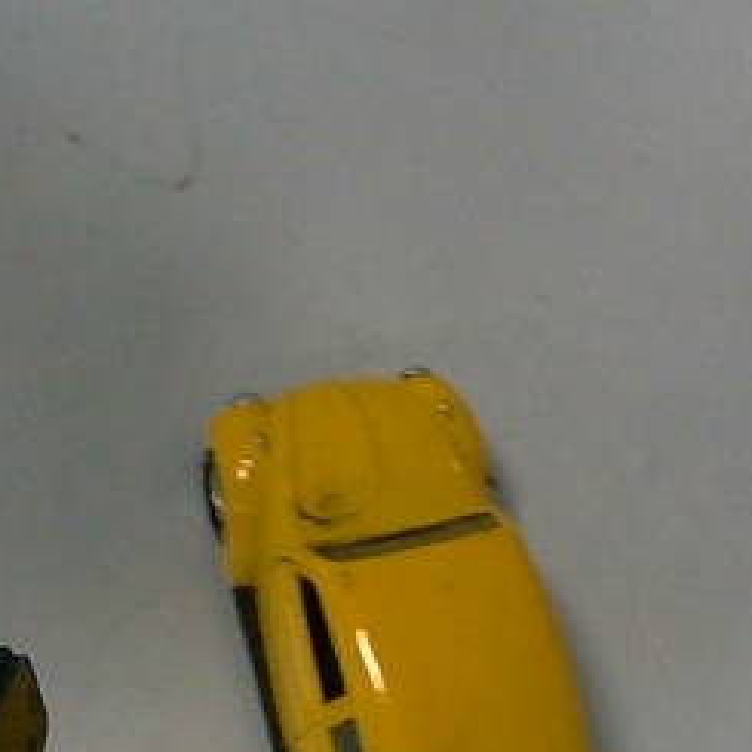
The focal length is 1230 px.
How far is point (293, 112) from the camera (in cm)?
26.6
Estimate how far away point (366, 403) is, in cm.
20.5
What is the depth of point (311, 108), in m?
0.267
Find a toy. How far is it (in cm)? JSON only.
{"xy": [406, 692], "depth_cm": 17.4}
